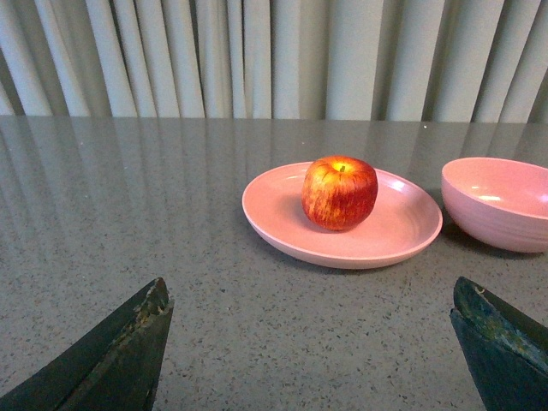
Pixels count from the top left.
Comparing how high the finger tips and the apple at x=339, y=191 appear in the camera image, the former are lower.
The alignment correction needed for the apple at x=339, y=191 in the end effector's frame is 5 centimetres to the right and 6 centimetres down.
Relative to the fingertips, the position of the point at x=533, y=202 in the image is higher.
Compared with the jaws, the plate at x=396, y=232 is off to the right.
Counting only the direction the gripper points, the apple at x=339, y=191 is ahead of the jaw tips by 19 centimetres.
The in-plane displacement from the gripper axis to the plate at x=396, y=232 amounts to 11 centimetres to the right and 12 centimetres down.
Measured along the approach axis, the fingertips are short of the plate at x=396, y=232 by 20 centimetres.
